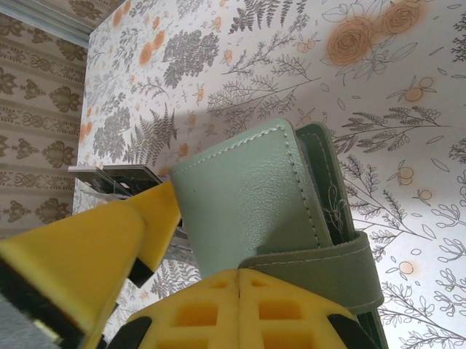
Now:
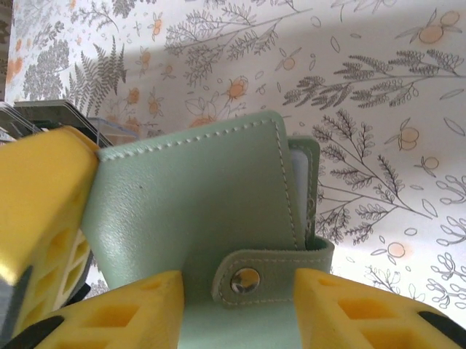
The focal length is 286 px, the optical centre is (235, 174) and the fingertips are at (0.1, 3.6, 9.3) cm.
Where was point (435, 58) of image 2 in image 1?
[418, 112]
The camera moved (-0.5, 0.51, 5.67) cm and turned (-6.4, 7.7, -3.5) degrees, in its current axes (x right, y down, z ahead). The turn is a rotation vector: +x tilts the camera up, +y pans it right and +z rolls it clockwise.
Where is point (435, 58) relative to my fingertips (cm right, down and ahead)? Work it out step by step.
Match in image 1: (418, 112)
Lens distortion: small
Corrected for the turn = (418, 112) rotated by (6.4, -7.7, 3.5) degrees = (376, 93)
Shift in x = 376 - 435 = -59 px
Pixels from centre = 376 - 235 = 141 px
Depth = (focal length * move right - pixels from centre * move ahead) / shift = (286 * (-0.5) - 141 * 5.67) / (-59) = (-143 - 799.47) / (-59) = -942.47 / (-59) = 16.0 cm
Right of the camera: about 11.4 cm
Down from the camera: about -6.6 cm
Offset = (right, down, depth) - fingertips = (11.4, -6.6, 16.0) - (0.1, 3.6, 9.3) = (11.3, -10.2, 6.7) cm
Is that point where the fingertips would close? no
